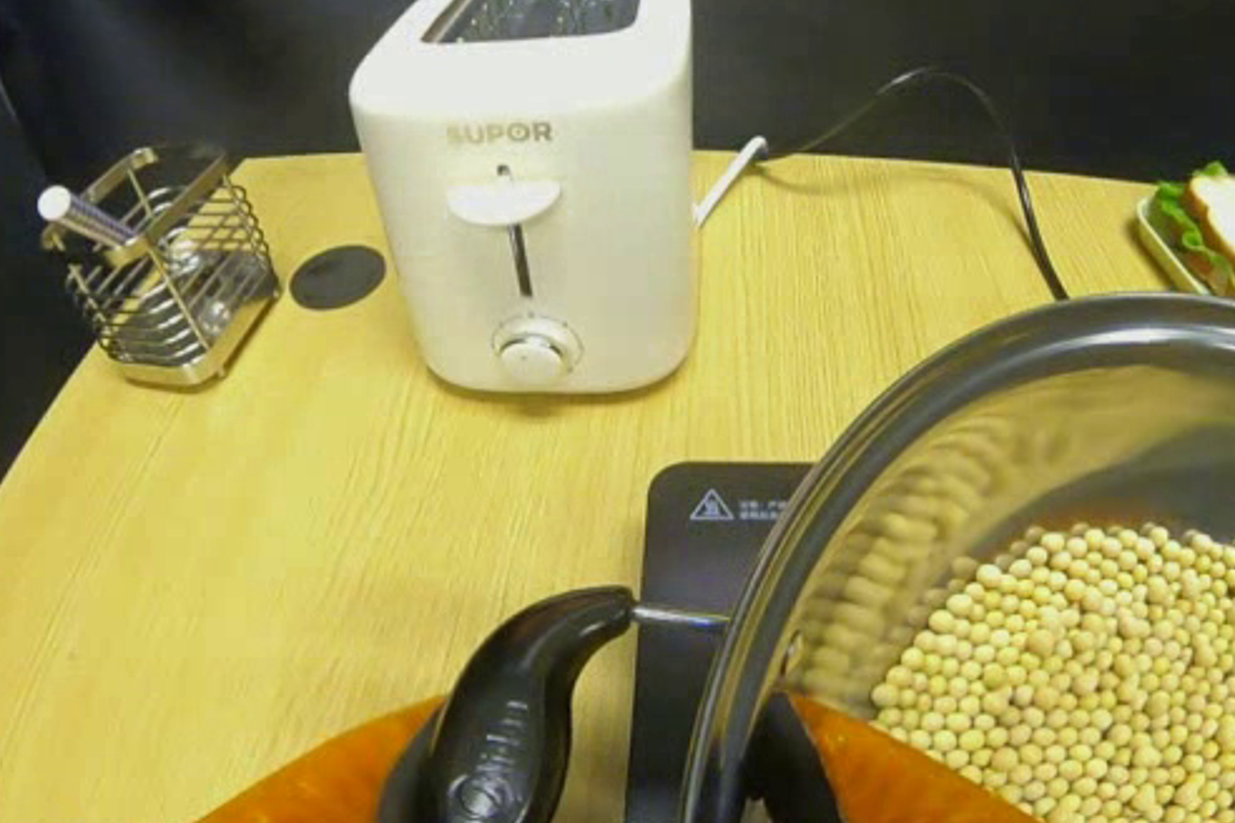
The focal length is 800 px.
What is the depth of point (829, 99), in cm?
55.4
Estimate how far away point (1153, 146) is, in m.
0.558
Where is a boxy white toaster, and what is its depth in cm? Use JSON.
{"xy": [518, 96], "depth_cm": 24.2}
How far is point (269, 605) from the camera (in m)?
0.273
